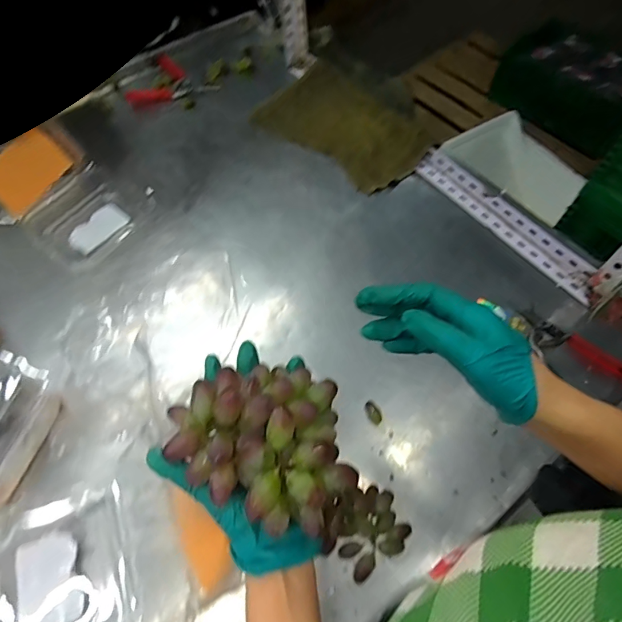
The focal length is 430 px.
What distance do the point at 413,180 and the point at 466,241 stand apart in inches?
5.86

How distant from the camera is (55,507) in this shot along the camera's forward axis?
0.493 m

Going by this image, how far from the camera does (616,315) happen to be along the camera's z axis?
2.106 ft

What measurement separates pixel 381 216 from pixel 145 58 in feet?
2.229

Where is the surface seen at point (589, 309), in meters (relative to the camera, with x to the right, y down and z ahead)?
(0.412, -0.002, 0.631)

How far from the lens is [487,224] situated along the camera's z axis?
720 mm

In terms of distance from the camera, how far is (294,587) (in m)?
0.293

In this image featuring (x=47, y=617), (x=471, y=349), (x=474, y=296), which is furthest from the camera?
(x=474, y=296)

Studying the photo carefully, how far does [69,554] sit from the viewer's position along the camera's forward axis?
479mm

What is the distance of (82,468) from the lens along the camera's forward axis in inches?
20.98

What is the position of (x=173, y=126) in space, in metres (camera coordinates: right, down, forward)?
(-0.283, -0.379, 0.875)

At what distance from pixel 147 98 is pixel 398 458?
0.894m

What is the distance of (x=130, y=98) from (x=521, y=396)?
1.006m

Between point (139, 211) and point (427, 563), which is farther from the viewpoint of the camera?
point (139, 211)

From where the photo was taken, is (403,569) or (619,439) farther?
(403,569)

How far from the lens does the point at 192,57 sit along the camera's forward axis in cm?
96.8

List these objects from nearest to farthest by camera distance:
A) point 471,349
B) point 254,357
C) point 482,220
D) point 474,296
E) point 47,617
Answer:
point 471,349
point 254,357
point 47,617
point 474,296
point 482,220

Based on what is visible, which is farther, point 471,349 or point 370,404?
point 370,404

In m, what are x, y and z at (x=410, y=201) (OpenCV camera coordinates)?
(0.174, -0.192, 0.745)

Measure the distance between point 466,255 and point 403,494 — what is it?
388 mm

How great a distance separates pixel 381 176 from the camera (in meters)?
0.753

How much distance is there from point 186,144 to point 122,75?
286 millimetres

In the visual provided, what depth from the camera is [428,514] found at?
506 millimetres
